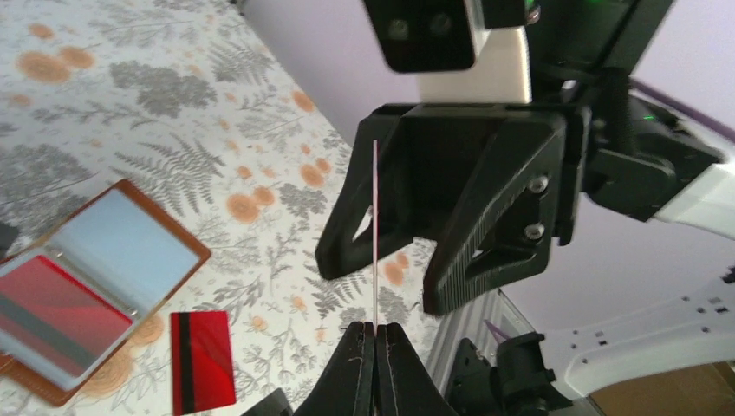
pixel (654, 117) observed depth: 224 mm
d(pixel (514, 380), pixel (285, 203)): 357 mm
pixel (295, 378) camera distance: 379 mm
